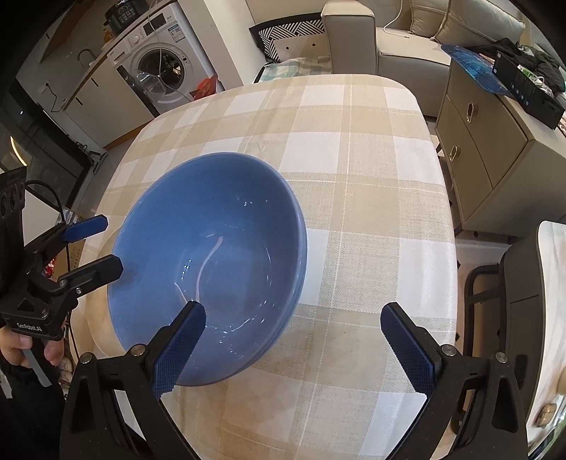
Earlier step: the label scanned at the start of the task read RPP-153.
(1) How much depth separates point (352, 384) from the table located at (371, 177) (cm)? Answer in a sentence.
Solution: From the viewpoint, the table located at (371, 177) is farther than point (352, 384) by approximately 6.9 cm.
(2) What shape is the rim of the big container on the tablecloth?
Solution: Its rim is round, looking like an oval from this angle.
(3) How far back from the lens is point (116, 161) (cm)? Tell me briefly.
Solution: The camera sees point (116, 161) at a depth of 139.9 cm.
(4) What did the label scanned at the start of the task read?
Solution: The label read RPP-153.
(5) Give me the depth of point (281, 389). Report lengths in cm. Tell me briefly.
Solution: Looking through the camera, point (281, 389) is about 17.4 cm away.
(6) Determine whether the large blue bowl located at (209, 262) is positioned farther from the camera than point (347, 105).
Solution: Nope.
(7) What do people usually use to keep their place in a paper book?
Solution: A bookmark
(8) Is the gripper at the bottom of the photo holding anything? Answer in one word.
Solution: Nothing
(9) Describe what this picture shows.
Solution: A blue bowl sits on a table with a beige and white checked cloth, with black gripper parts in front and a washing machine, drawers and seating in the background.
